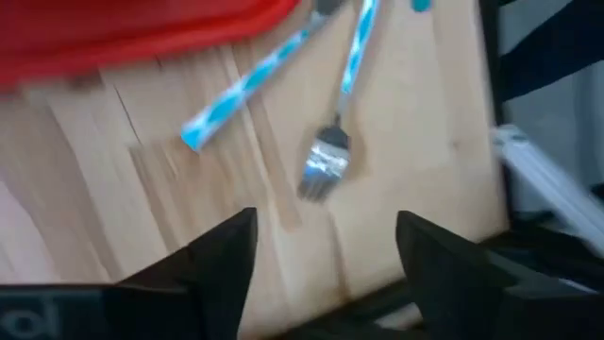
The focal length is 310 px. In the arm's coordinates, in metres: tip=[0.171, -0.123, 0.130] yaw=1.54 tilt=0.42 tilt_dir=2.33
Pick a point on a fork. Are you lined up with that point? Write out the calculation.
Fork: at (329, 155)
Going straight down, the gripper lands at: (262, 186)
Gap right in the picture ≈ 0.057 m
Gap up in the picture ≈ 0.025 m
Picture right, in the arm's axes = (cos(yaw), sin(yaw)) = (cos(1.54), sin(1.54)) = (0.031, 1.000)
Picture up, in the arm's axes = (-sin(yaw), cos(yaw)) = (-1.000, 0.031)
Move = gap right × picture right + gap up × picture up = 0.057 × (0.031, 1.000) + 0.025 × (-1.000, 0.031) = (-0.023, 0.058) m
Goal = tip + move = (0.171, -0.123) + (-0.023, 0.058) = (0.148, -0.065) m
Distance to move = √((-0.023)² + 0.058²) = 0.062 m
Lined up (within 0.02 m)? 0.062 ≥ 0.02, so no
